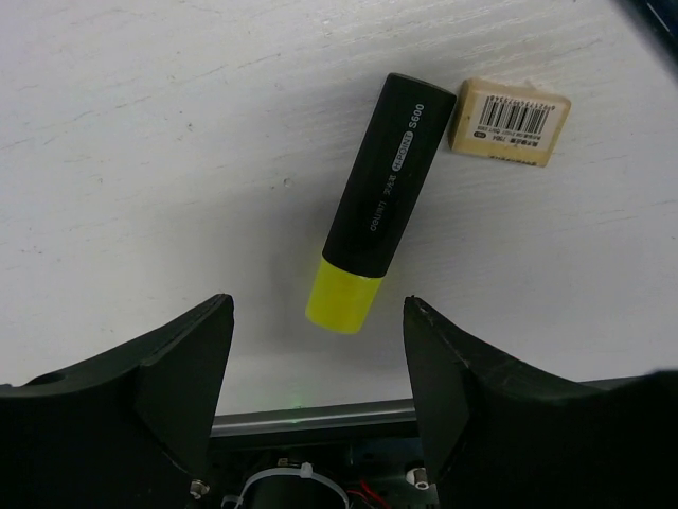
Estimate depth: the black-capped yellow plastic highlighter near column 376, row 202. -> approx. 0.151m
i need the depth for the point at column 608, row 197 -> approx. 0.154m
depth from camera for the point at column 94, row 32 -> approx. 0.145m
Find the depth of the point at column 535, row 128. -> approx. 0.132m
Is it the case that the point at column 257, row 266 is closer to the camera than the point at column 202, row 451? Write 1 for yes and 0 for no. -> 0
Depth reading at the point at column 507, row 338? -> approx. 0.196m
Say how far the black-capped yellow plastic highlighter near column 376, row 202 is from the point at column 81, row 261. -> approx. 0.149m
